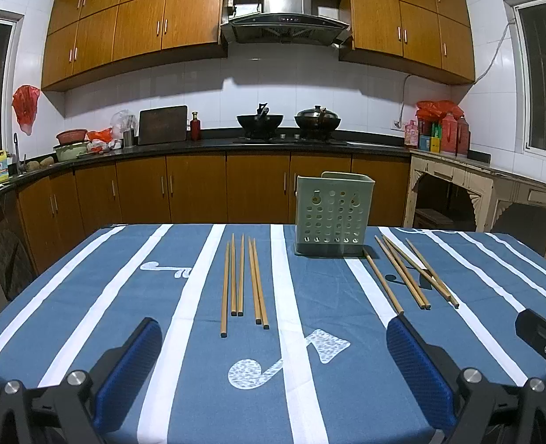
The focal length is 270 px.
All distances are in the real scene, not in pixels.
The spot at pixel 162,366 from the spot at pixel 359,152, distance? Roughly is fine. About 1579mm
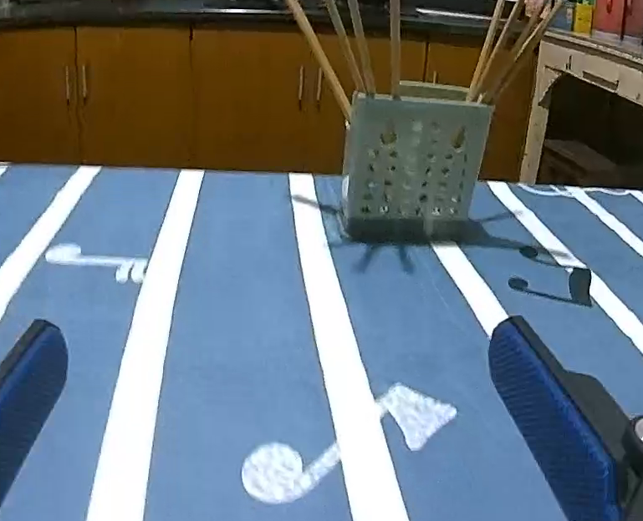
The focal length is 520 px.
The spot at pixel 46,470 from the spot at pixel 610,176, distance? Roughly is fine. About 1507mm
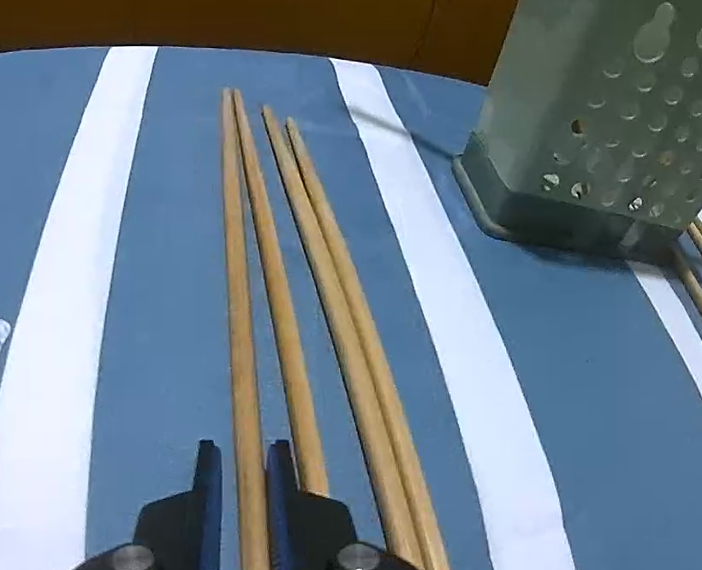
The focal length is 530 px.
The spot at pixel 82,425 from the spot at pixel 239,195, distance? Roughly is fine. About 105mm
